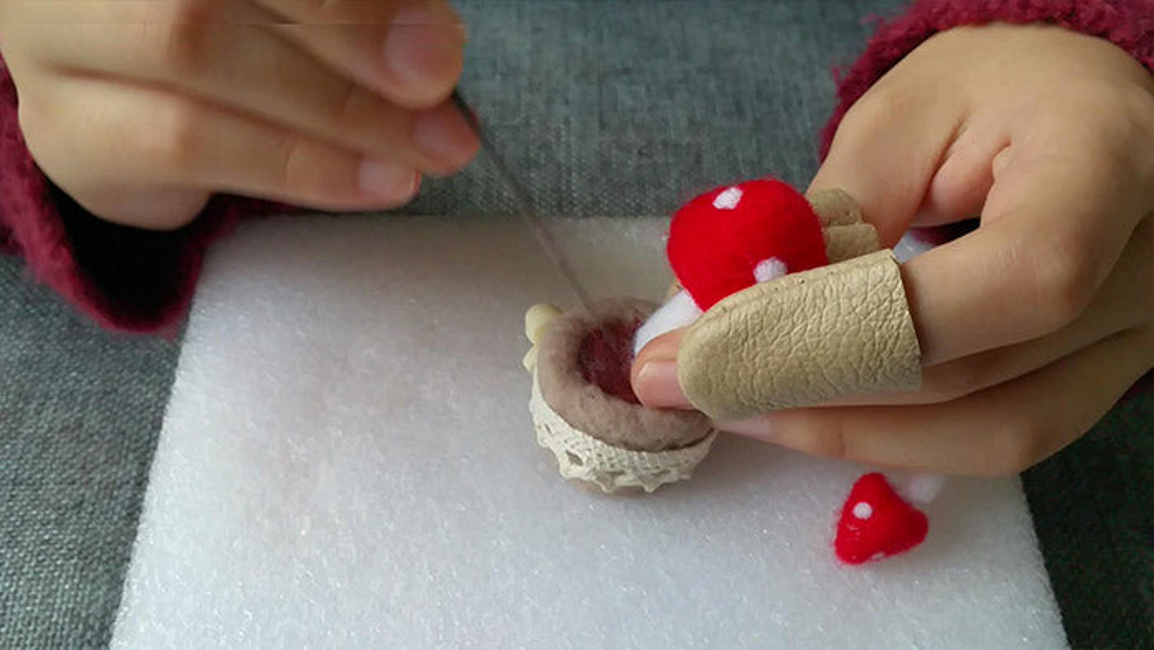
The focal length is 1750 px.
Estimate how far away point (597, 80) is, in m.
0.44
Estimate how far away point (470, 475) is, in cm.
34.1
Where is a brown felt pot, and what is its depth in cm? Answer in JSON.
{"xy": [605, 416], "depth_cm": 31.9}
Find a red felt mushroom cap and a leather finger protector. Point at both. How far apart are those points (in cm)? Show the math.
Red felt mushroom cap: at (742, 238), depth ≈ 29.6 cm
Leather finger protector: at (803, 340), depth ≈ 28.3 cm
Gap in the image plane ≈ 1.9 cm
Depth gap = 29.6 − 28.3 = 1.3 cm
Total distance = √(gap in the image plane² + depth gap²) = √(1.9² + 1.3²) = 2.3 cm
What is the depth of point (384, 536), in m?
0.33
